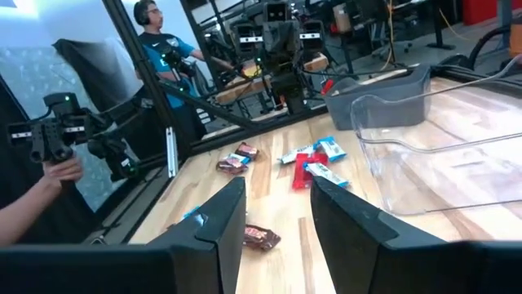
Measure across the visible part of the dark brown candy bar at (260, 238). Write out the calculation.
True size ≈ 2.7 cm
Opposite edges: (258, 248), (264, 229)
Size in the image = √((264 − 258)² + (248 − 229)²) = 20 px
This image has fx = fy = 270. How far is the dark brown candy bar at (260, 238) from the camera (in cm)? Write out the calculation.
Distance = focal length × true size ÷ size in the image = 270 × 2.7 ÷ 20 = 36.5 cm
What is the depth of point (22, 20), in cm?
251.0
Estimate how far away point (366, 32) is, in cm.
359.2
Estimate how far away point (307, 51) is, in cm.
56.8
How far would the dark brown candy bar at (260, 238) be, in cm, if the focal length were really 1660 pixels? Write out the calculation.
Distance = focal length × true size ÷ size in the image = 1660 × 2.7 ÷ 20 = 224.1 cm
